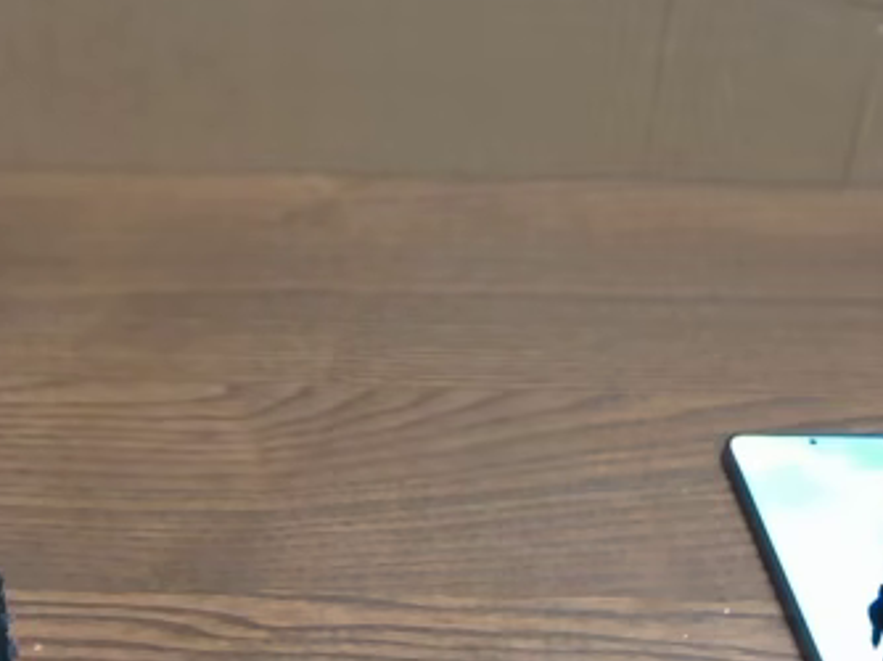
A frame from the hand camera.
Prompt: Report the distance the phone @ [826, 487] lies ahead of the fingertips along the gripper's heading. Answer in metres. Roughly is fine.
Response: 0.20 metres more.

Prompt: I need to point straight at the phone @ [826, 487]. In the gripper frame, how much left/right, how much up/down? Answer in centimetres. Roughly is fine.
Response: The gripper should go 16 centimetres to the right and 15 centimetres down.

